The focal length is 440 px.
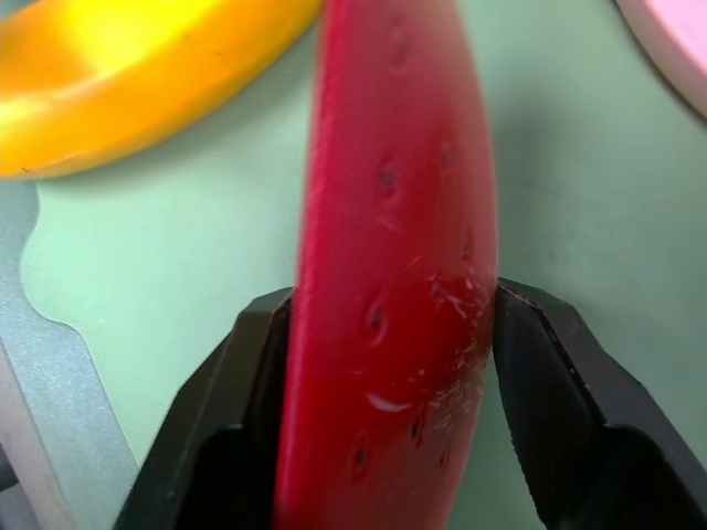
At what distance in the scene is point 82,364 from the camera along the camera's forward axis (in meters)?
0.120

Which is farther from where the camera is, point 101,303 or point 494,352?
point 101,303

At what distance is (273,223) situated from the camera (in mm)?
119

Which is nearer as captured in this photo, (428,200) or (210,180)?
(428,200)

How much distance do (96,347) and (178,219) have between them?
42 mm

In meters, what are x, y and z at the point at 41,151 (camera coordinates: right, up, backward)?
(-0.077, 0.028, -0.108)

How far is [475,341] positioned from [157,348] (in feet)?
0.274

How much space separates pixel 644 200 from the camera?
0.352 ft

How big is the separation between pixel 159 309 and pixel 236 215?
0.109 feet

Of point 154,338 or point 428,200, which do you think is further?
point 154,338

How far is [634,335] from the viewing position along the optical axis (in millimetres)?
102

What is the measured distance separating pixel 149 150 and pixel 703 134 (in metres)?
0.148

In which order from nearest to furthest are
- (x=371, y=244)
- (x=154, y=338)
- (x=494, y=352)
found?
(x=371, y=244) → (x=494, y=352) → (x=154, y=338)

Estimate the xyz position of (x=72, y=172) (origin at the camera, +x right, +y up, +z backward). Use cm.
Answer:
(-7.7, 2.6, -12.1)

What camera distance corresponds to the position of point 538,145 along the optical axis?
11.1 centimetres

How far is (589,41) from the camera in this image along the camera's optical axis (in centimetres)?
11.4

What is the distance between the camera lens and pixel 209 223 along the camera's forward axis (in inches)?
4.74

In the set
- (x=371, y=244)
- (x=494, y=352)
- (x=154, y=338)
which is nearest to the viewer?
(x=371, y=244)

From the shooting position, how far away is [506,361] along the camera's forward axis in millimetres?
83

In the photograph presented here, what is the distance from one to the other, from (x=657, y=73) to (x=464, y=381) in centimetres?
9.7

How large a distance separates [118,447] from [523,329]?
4.22 inches

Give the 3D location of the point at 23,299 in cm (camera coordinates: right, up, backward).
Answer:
(-9.4, -1.0, -12.5)

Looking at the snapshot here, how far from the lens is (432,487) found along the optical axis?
0.257 feet
